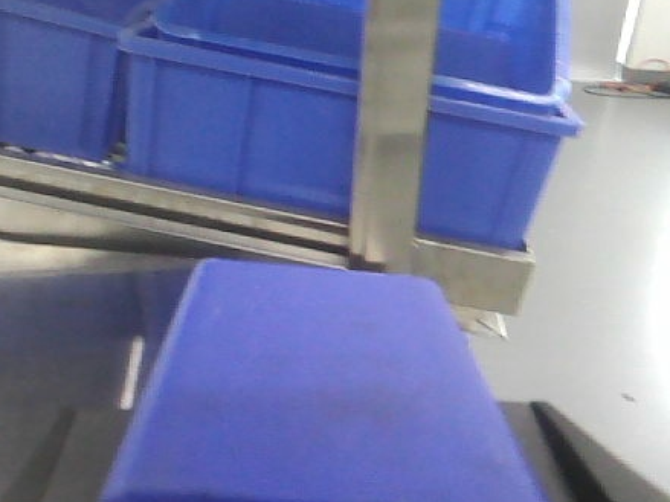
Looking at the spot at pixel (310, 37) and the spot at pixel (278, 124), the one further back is the spot at pixel (310, 37).
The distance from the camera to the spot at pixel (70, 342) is 24 in.
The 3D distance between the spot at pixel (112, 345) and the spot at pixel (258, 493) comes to 22 in.
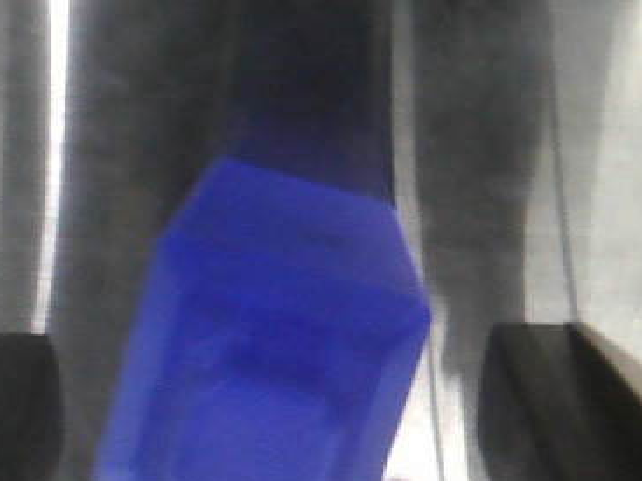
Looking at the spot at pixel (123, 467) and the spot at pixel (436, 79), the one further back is the spot at pixel (436, 79).
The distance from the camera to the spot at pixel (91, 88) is 8 in.
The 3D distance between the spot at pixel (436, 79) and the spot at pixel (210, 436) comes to 4 in.
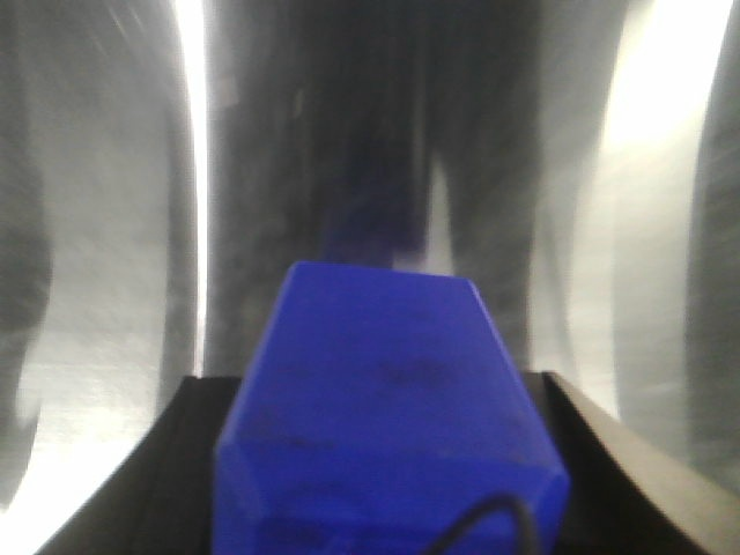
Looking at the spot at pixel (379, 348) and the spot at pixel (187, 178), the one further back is the spot at pixel (187, 178).
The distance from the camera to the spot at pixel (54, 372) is 8 in.
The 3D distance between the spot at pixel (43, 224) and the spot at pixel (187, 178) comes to 2 in.
